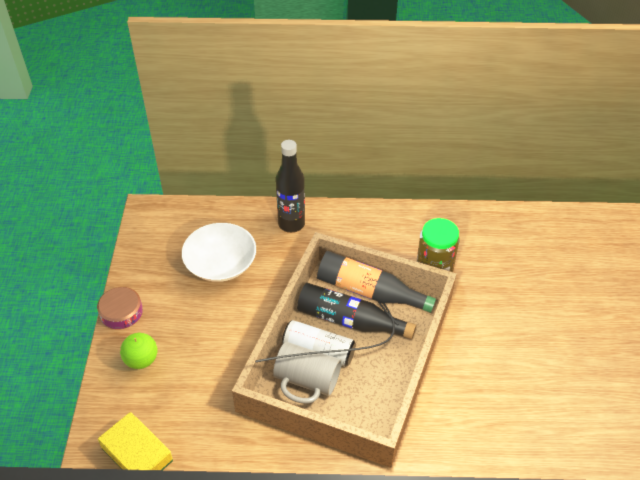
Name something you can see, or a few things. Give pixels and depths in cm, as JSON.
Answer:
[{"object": "can", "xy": [319, 340], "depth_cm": 152.3}, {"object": "bowl", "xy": [219, 251], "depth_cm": 173.0}]

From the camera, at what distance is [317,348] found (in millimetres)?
1522

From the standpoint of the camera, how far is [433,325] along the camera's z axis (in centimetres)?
152.1

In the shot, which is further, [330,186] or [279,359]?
[330,186]

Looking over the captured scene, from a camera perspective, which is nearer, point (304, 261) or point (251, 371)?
point (251, 371)

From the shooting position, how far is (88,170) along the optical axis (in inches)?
124.26

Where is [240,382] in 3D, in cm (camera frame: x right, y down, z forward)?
(-14.1, 25.3, 144.0)

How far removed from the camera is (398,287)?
1.56 meters

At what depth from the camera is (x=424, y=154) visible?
214.7 cm

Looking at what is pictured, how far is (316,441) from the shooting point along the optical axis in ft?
4.75

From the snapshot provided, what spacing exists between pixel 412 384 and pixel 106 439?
54.3 centimetres

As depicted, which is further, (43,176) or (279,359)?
(43,176)

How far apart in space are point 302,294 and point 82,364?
1.26 metres

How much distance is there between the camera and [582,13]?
3833mm

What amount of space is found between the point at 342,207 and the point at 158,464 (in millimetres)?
709

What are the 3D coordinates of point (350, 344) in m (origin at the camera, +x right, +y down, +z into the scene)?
(0.057, 0.195, 1.516)

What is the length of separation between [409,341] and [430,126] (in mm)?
700

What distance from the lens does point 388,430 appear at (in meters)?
1.46
